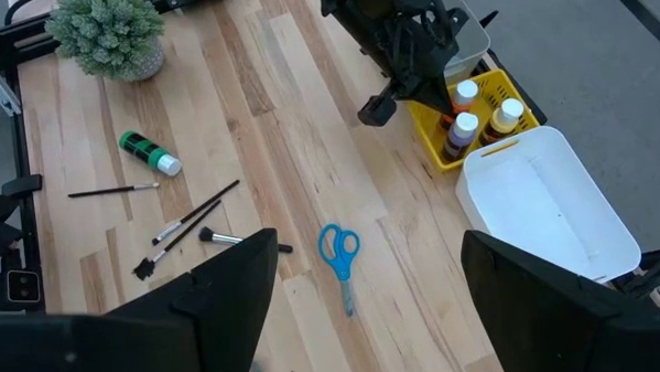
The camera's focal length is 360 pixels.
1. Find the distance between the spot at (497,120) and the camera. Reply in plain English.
46.1 cm from the camera.
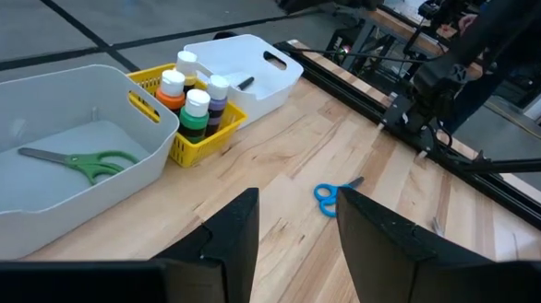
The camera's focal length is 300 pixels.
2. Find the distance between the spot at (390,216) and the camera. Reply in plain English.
7.9 cm from the camera.
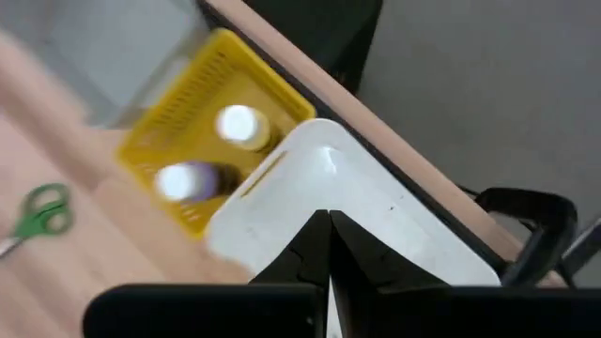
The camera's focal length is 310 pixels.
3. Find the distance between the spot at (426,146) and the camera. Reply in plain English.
113.5 cm from the camera.
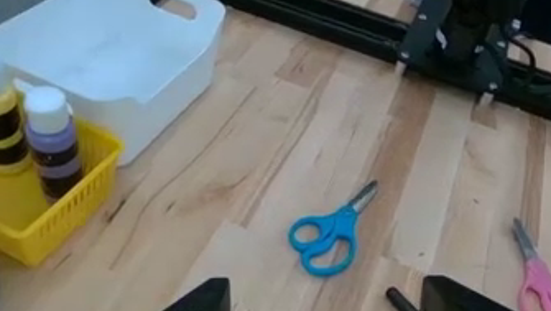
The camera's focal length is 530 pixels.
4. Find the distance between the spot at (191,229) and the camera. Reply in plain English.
43.2 cm from the camera.
